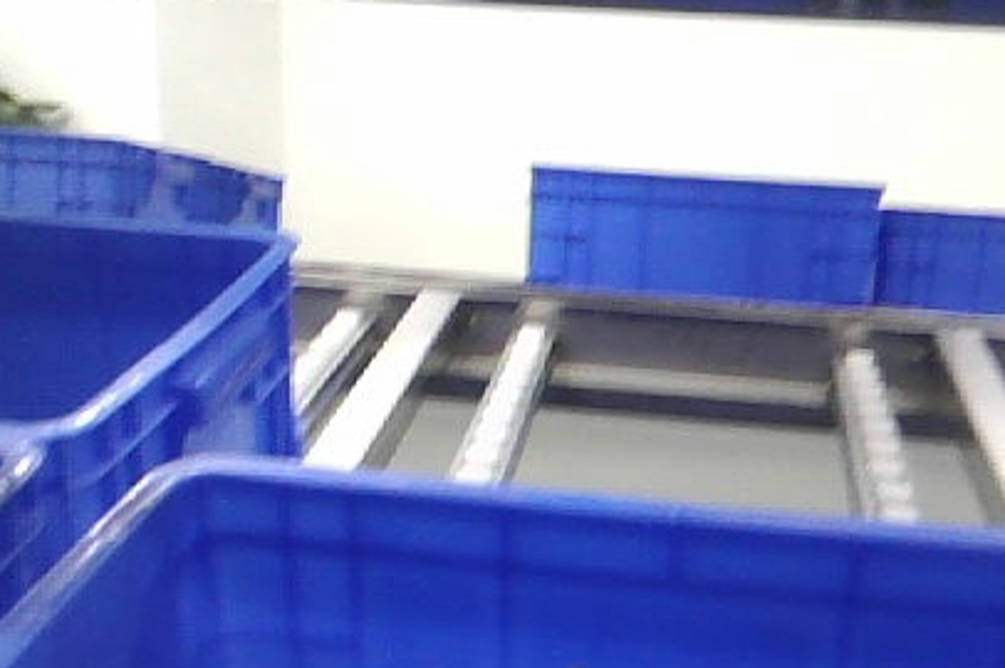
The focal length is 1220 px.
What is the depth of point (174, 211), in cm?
172.1
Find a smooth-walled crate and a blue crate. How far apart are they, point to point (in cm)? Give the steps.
Smooth-walled crate: pixel (110, 342), depth ≈ 84.8 cm
Blue crate: pixel (610, 231), depth ≈ 153.0 cm
Gap in the image plane ≈ 43.3 cm
Depth gap = 153.0 − 84.8 = 68.2 cm
Distance = √(gap in the image plane² + depth gap²) = √(43.3² + 68.2²) = 80.8 cm
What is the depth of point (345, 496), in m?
0.498
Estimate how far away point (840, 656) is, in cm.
49.8
